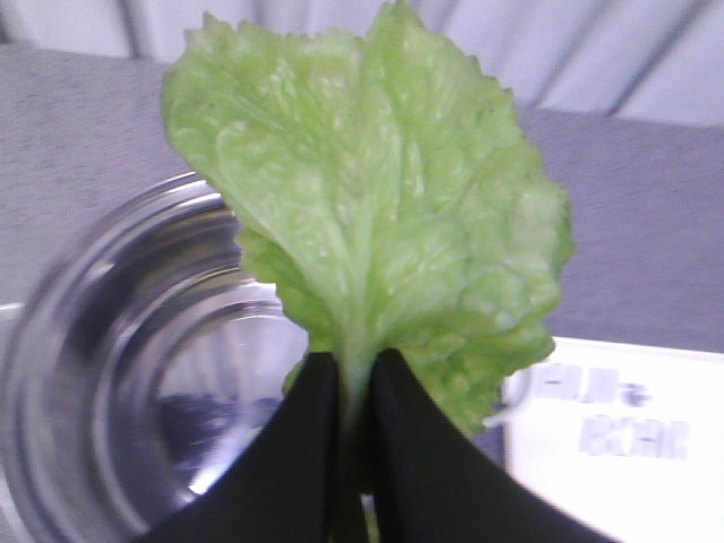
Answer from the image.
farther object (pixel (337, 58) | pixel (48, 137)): pixel (48, 137)
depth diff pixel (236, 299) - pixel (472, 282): 27.4 cm
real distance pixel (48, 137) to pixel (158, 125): 9.3 cm
